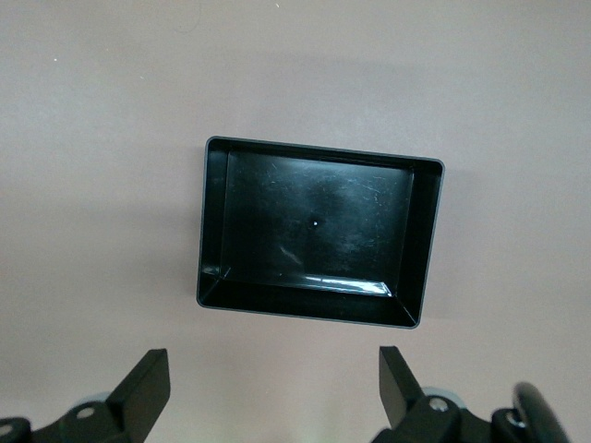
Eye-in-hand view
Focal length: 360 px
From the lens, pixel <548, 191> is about 22 inches away.
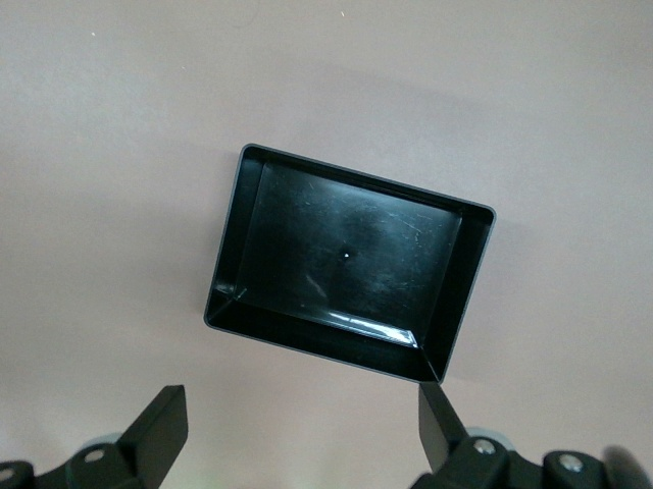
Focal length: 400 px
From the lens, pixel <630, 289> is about 23 inches away.
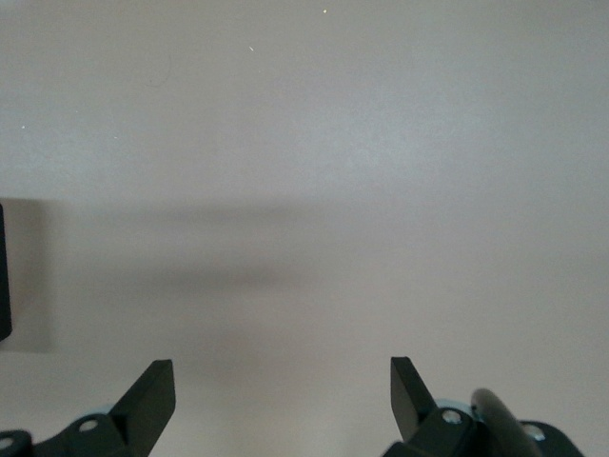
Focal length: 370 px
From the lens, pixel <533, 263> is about 22 inches away.
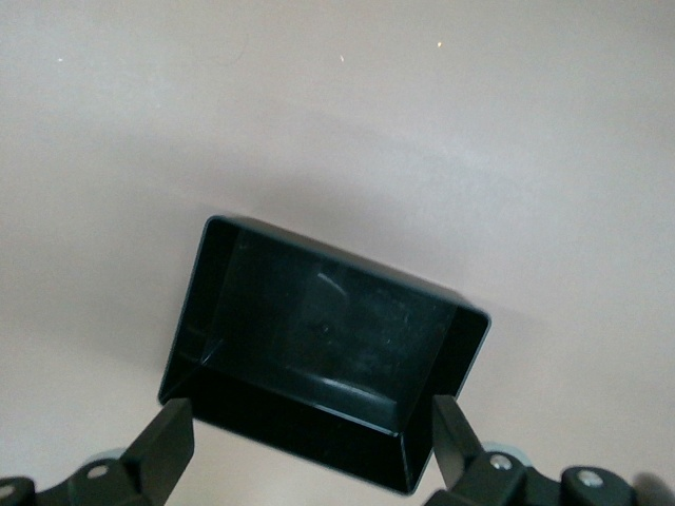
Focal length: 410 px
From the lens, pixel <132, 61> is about 20 inches away.
